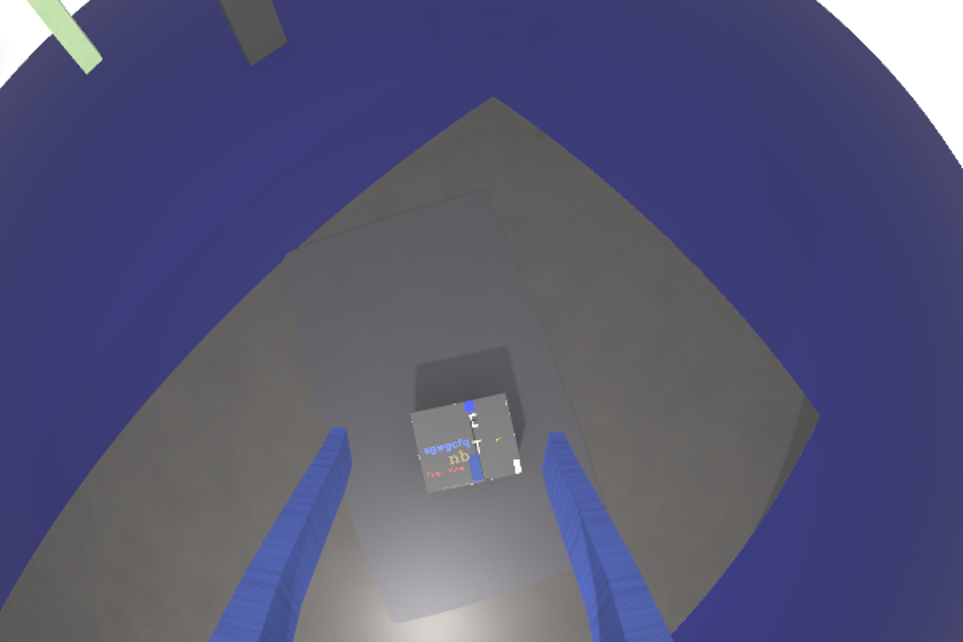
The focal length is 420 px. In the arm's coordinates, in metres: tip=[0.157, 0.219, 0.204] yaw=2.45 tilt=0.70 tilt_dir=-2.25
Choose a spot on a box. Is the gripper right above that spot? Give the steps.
Box: pixel (466, 442)
Going straight down, the gripper lands at: (450, 439)
Error right in the picture ≈ 0.014 m
Error up in the picture ≈ -0.003 m
Picture right, in the arm's axes = (cos(yaw), sin(yaw)) = (cos(2.45), sin(2.45)) = (-0.770, 0.638)
Picture up, in the arm's axes = (-sin(yaw), cos(yaw)) = (-0.638, -0.770)
Move = error right × picture right + error up × picture up = 0.014 × (-0.770, 0.638) + (-0.003) × (-0.638, -0.770) = (-0.009, 0.011) m
Target = tip + move = (0.157, 0.219) + (-0.009, 0.011) = (0.148, 0.230) m
Distance to move = √((-0.009)² + 0.011²) = 0.014 m
Lined up (within 0.02 m)? 0.014 < 0.02, so yes
